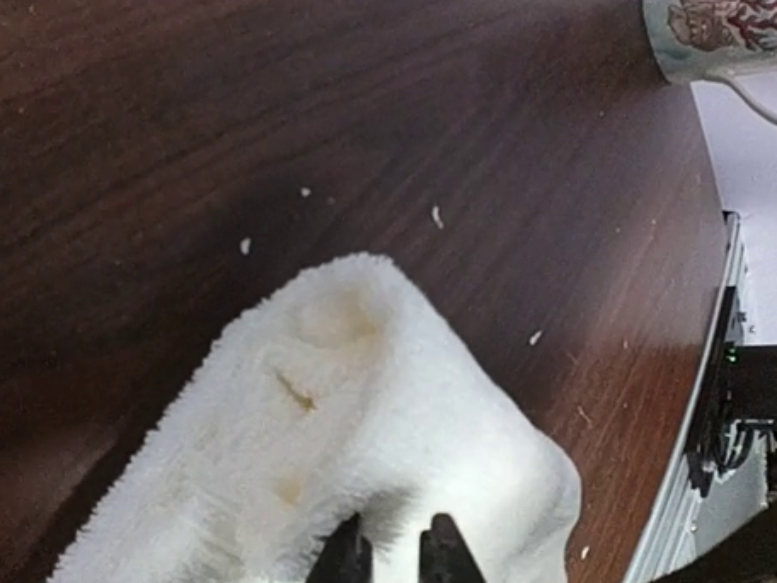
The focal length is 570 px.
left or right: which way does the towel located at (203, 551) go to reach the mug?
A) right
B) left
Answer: A
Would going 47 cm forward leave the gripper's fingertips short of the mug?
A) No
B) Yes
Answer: A
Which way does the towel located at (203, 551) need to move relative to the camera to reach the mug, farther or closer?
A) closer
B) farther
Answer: B
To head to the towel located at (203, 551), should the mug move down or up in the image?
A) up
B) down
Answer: B
